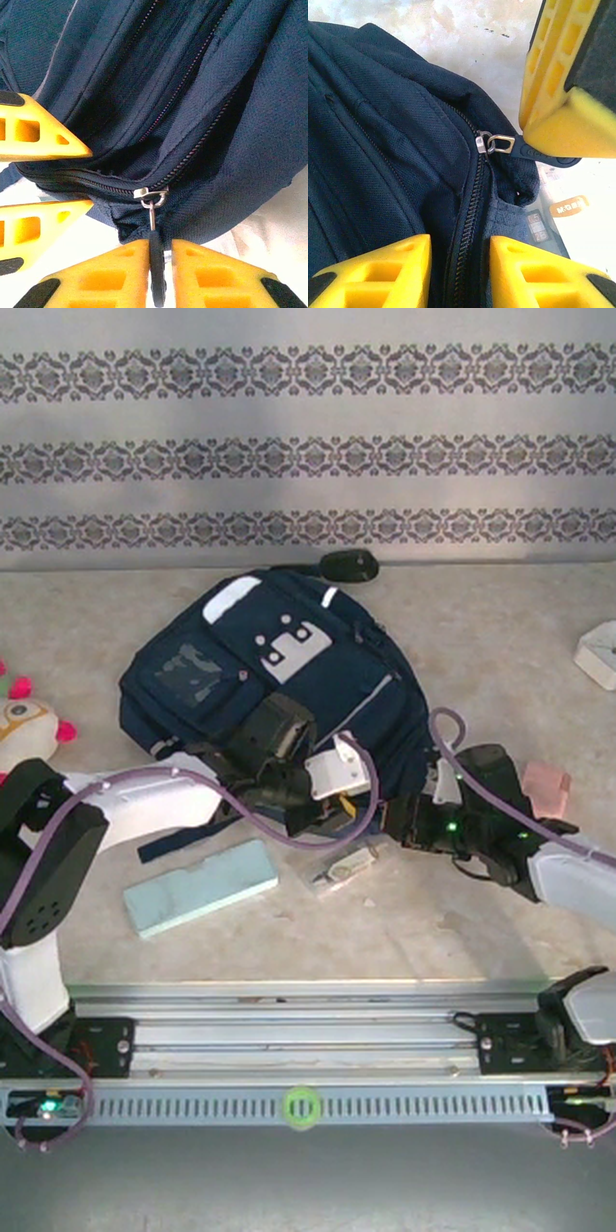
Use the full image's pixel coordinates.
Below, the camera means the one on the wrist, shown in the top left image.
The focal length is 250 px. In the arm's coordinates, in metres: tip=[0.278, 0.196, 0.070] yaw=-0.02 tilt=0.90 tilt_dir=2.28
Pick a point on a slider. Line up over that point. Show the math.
Slider: at (149, 192)
Going straight down, the gripper lands at: (228, 235)
Offset right in the picture ≈ -0.003 m
Offset up in the picture ≈ 0.022 m
Picture right, in the arm's axes = (cos(yaw), sin(yaw)) = (cos(-0.02), sin(-0.02)) = (1.000, -0.020)
Picture up, in the arm's axes = (-sin(yaw), cos(yaw)) = (0.020, 1.000)
Move = offset right * picture right + offset up * picture up = -0.003 * (1.000, -0.020) + 0.022 * (0.020, 1.000) = (-0.003, 0.022) m
Target = tip + move = (0.278, 0.196) + (-0.003, 0.022) = (0.275, 0.218) m
Distance to move = sqrt((-0.003)^2 + 0.022^2) = 0.022 m
Lined up to begin with (within 0.02 m)? 0.022 >= 0.02, so no
